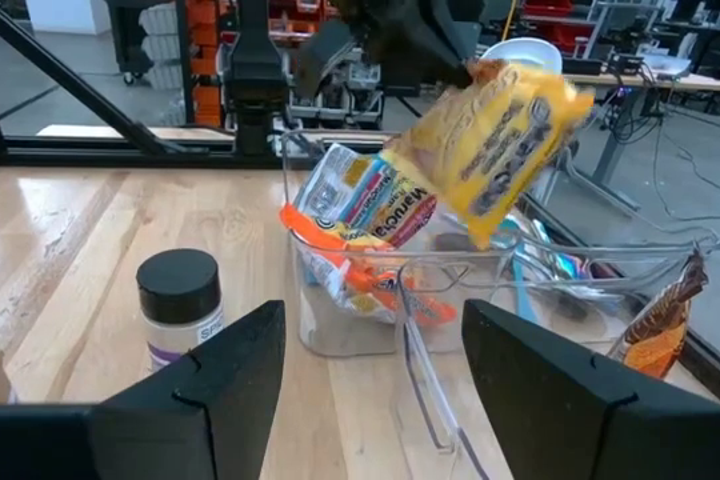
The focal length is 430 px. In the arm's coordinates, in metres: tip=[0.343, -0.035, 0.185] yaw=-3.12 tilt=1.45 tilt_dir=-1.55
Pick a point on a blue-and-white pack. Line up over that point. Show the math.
Blue-and-white pack: at (363, 200)
Going straight down, the gripper lands: below the image
Offset right in the image ≈ 0.021 m
Offset up in the image ≈ 0.289 m
Image right, in the arm's axes = (cos(yaw), sin(yaw)) = (cos(-3.12), sin(-3.12)) = (-1.000, -0.022)
Image up, in the arm's axes = (-sin(yaw), cos(yaw)) = (0.022, -1.000)
Move = offset right × image right + offset up × image up = 0.021 × (-1.000, -0.022) + 0.289 × (0.022, -1.000) = (-0.015, -0.289) m
Goal = tip + move = (0.343, -0.035) + (-0.015, -0.289) = (0.328, -0.324) m
Length of the move = √((-0.015)² + (-0.289)²) = 0.289 m
Lined up before the move (within 0.02 m)? 0.289 ≥ 0.02, so no
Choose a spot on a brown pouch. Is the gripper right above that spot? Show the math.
Brown pouch: at (663, 320)
Going straight down, the gripper lands: below the image
Offset right in the image ≈ 0.205 m
Offset up in the image ≈ 0.131 m
Image right, in the arm's axes = (cos(yaw), sin(yaw)) = (cos(-3.12), sin(-3.12)) = (-1.000, -0.022)
Image up, in the arm's axes = (-sin(yaw), cos(yaw)) = (0.022, -1.000)
Move = offset right × image right + offset up × image up = 0.205 × (-1.000, -0.022) + 0.131 × (0.022, -1.000) = (-0.202, -0.136) m
Goal = tip + move = (0.343, -0.035) + (-0.202, -0.136) = (0.141, -0.171) m
Length of the move = √((-0.202)² + (-0.136)²) = 0.244 m
Lined up (within 0.02 m)? 0.244 ≥ 0.02, so no
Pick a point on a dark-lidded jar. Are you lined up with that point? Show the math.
Dark-lidded jar: at (180, 307)
Going straight down, the gripper lands: below the image
Offset right in the image ≈ -0.090 m
Offset up in the image ≈ 0.102 m
Image right, in the arm's axes = (cos(yaw), sin(yaw)) = (cos(-3.12), sin(-3.12)) = (-1.000, -0.022)
Image up, in the arm's axes = (-sin(yaw), cos(yaw)) = (0.022, -1.000)
Move = offset right × image right + offset up × image up = -0.090 × (-1.000, -0.022) + 0.102 × (0.022, -1.000) = (0.092, -0.100) m
Goal = tip + move = (0.343, -0.035) + (0.092, -0.100) = (0.435, -0.135) m
Length of the move = √(0.092² + (-0.100)²) = 0.136 m
Lined up (within 0.02 m)? 0.136 ≥ 0.02, so no
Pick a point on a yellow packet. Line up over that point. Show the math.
Yellow packet: at (502, 132)
Going straight down, the gripper lands: below the image
Offset right in the image ≈ 0.101 m
Offset up in the image ≈ 0.202 m
Image right, in the arm's axes = (cos(yaw), sin(yaw)) = (cos(-3.12), sin(-3.12)) = (-1.000, -0.022)
Image up, in the arm's axes = (-sin(yaw), cos(yaw)) = (0.022, -1.000)
Move = offset right × image right + offset up × image up = 0.101 × (-1.000, -0.022) + 0.202 × (0.022, -1.000) = (-0.097, -0.204) m
Goal = tip + move = (0.343, -0.035) + (-0.097, -0.204) = (0.246, -0.239) m
Length of the move = √((-0.097)² + (-0.204)²) = 0.226 m
Lined up before the move (within 0.02 m)? 0.226 ≥ 0.02, so no
